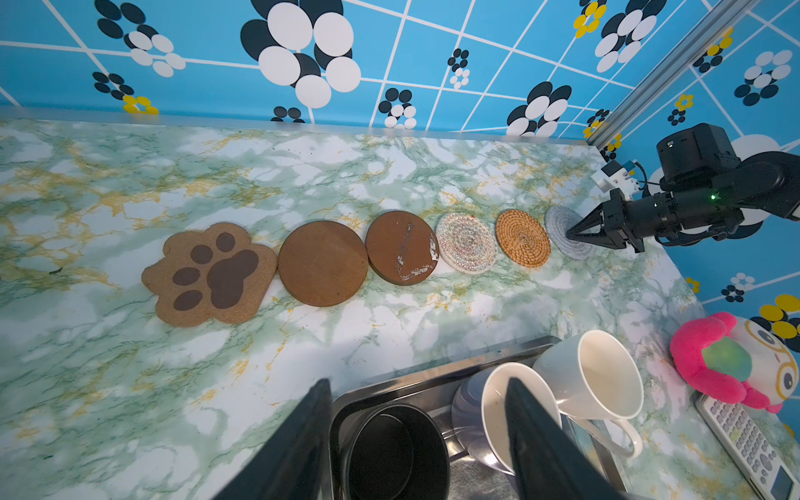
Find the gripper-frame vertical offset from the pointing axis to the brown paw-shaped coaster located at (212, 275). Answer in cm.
9.4 cm down

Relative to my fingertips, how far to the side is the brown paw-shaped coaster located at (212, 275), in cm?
22.9 cm to the left

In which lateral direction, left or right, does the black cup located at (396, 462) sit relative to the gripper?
Left

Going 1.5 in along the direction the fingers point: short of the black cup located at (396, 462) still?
Yes

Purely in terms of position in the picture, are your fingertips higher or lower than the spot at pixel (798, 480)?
Higher

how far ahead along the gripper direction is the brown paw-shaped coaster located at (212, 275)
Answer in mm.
Around 203 mm

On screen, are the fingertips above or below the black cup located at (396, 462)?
Above

